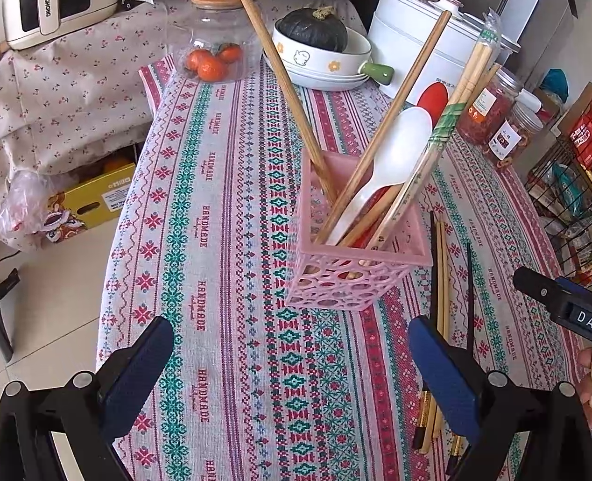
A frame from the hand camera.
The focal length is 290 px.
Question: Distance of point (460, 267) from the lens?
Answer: 27.7 cm

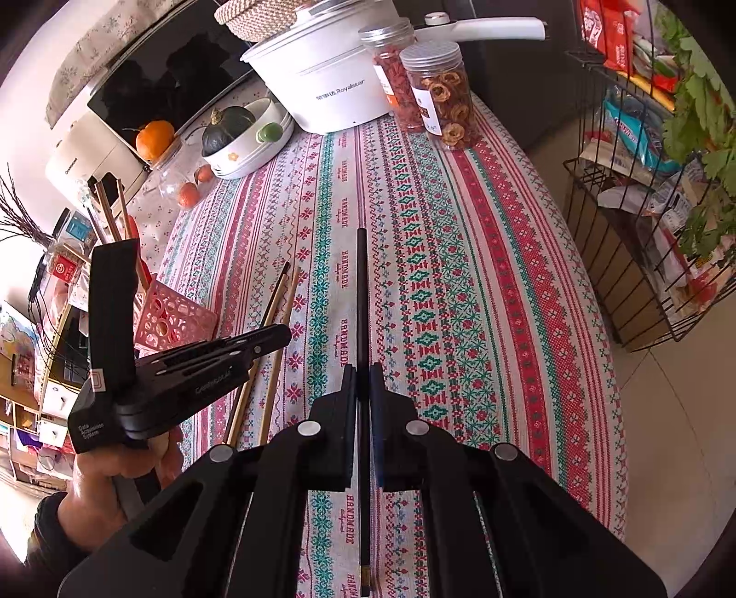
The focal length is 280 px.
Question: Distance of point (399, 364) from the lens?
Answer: 20.5 cm

